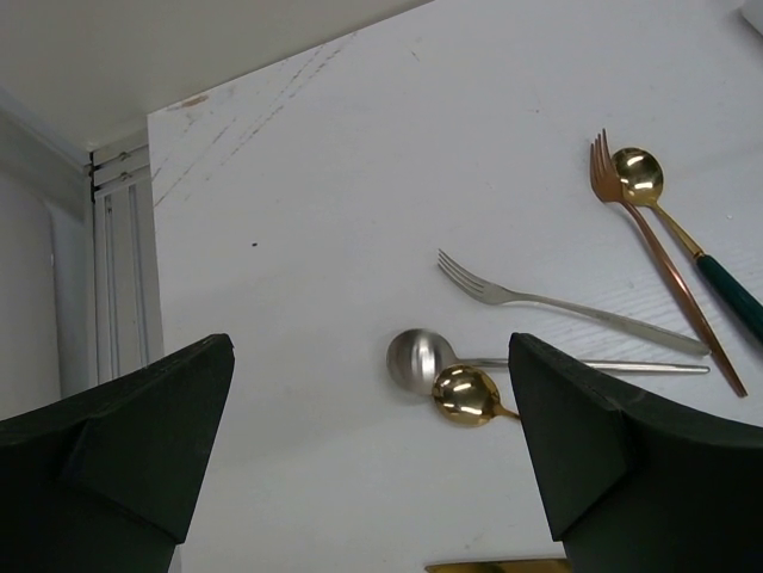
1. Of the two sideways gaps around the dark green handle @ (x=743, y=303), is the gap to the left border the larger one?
yes
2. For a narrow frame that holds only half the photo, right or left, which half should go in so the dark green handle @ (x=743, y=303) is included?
right
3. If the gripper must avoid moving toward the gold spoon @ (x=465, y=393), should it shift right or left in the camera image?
left
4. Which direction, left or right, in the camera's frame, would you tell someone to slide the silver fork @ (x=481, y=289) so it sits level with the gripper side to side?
left
